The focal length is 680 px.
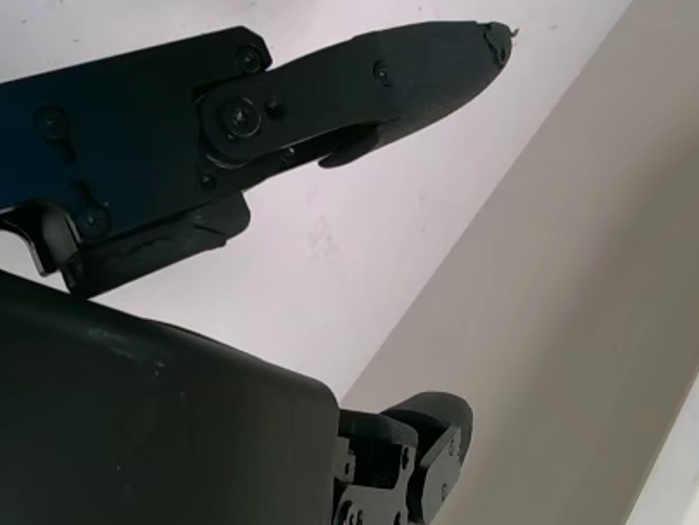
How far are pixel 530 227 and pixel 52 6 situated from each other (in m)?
0.712

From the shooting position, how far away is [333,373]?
0.715 metres

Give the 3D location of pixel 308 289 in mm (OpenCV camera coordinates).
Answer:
(-35, 21, 566)

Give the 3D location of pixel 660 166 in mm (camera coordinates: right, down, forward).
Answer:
(394, -124, 890)

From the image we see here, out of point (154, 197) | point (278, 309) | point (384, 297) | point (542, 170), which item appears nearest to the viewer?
point (154, 197)

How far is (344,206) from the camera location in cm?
54.7

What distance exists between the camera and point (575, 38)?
2.716 feet

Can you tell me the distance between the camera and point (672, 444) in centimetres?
64.5

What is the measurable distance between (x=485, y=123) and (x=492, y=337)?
26.1 centimetres

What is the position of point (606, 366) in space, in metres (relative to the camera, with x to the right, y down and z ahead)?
(0.292, 0.118, 0.812)

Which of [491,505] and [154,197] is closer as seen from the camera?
[154,197]

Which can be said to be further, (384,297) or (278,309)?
(384,297)

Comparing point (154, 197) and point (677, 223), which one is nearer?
point (154, 197)

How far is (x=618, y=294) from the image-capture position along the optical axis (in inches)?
33.09

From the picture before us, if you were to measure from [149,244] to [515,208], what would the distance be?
0.835m

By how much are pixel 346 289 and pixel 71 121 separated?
56.3cm

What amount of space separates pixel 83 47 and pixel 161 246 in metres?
0.227

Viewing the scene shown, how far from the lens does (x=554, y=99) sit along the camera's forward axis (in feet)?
2.889

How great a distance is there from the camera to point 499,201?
2.900 ft

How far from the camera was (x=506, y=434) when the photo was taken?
0.795m

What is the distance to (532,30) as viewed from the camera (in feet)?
2.280

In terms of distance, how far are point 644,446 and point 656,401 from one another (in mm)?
53

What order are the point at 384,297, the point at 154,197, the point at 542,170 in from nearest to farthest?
the point at 154,197
the point at 384,297
the point at 542,170
